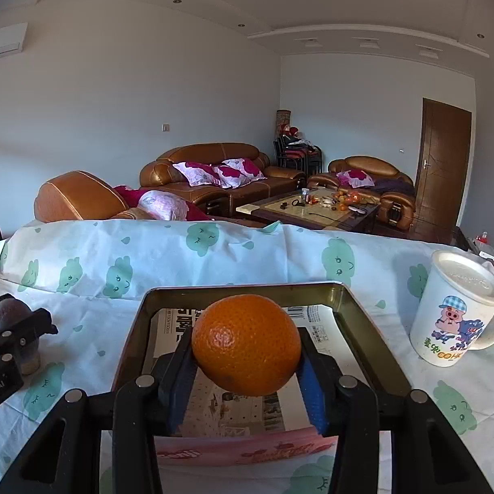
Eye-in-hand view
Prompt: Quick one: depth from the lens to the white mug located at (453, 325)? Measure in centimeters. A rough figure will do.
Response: Roughly 16 cm.

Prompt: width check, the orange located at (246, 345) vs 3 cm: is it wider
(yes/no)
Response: Yes.

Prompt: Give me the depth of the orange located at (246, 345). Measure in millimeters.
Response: Roughly 88 mm.

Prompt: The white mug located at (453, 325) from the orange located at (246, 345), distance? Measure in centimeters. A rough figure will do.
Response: Roughly 21 cm.

